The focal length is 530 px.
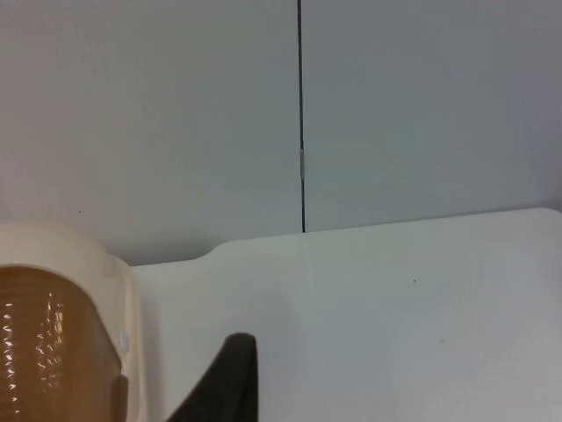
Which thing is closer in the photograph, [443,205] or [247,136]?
[247,136]

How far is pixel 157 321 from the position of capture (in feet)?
2.134

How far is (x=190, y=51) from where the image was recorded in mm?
551

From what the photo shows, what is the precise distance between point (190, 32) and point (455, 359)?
1.462 feet

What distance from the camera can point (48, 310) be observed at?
391 mm

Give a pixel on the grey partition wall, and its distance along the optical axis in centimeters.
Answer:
(421, 105), 63.3 centimeters

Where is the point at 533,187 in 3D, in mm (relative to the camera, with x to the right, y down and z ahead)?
(352, -54, 750)

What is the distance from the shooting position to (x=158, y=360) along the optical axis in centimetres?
61.0

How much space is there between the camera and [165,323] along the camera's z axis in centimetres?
64.9

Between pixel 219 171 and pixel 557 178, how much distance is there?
462mm

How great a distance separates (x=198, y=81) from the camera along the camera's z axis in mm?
575

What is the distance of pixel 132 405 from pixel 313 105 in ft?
1.222

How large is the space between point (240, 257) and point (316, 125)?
0.209 meters

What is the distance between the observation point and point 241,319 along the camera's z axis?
64.7 centimetres

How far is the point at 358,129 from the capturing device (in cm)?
64.5

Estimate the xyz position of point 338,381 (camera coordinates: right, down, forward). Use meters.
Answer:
(0.063, 0.168, 0.580)

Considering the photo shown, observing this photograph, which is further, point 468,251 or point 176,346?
point 468,251

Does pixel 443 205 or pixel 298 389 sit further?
pixel 443 205
